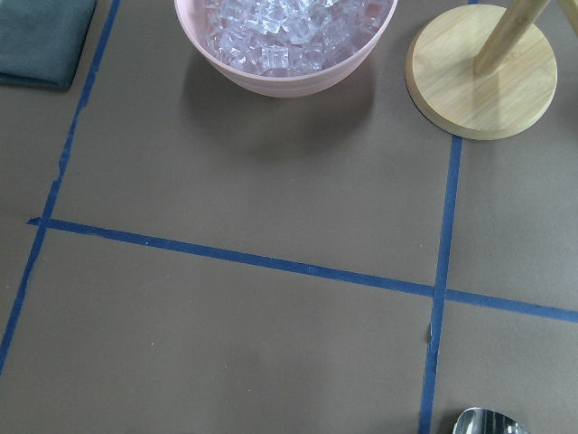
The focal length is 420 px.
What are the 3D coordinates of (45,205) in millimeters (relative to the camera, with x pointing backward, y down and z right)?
(-435, -10, -254)

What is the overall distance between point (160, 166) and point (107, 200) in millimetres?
65

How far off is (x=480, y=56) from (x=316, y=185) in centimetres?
20.4

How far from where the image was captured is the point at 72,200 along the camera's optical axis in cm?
43.4

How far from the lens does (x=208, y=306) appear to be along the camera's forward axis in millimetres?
403

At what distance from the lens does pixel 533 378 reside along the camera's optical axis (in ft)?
1.225

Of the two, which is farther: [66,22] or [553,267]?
[66,22]

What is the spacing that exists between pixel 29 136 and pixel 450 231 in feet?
1.488

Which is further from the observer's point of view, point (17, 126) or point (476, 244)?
point (17, 126)

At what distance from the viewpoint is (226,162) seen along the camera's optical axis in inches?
17.07

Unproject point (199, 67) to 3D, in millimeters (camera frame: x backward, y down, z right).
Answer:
(-459, -163, -99)

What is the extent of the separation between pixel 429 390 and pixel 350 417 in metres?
0.075

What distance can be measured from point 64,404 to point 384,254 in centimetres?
33.5

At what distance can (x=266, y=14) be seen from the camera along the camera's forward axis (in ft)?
1.336

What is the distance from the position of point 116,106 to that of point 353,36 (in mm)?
262

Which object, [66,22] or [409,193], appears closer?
[409,193]

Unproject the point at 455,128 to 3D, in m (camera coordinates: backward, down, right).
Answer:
(-0.419, -0.087, 0.167)

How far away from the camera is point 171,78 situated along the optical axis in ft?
1.503

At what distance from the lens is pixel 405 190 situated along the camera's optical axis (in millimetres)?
416

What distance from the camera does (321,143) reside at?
432mm

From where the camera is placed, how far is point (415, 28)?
454 millimetres
